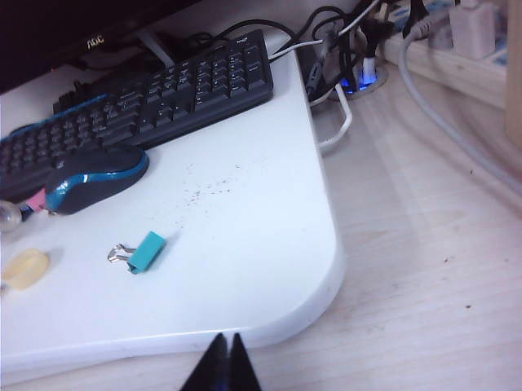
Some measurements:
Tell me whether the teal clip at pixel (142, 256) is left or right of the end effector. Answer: left
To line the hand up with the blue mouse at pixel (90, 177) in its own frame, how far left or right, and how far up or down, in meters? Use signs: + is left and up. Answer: (+0.147, -0.074)
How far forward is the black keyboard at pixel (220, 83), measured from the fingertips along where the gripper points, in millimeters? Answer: 317
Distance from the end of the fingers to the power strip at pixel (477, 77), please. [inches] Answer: 12.5
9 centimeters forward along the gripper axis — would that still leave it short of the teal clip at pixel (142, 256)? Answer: yes
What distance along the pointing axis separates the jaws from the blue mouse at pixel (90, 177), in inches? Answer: 8.5
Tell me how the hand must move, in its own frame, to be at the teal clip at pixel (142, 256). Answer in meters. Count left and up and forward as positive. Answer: (+0.072, -0.075, +0.117)
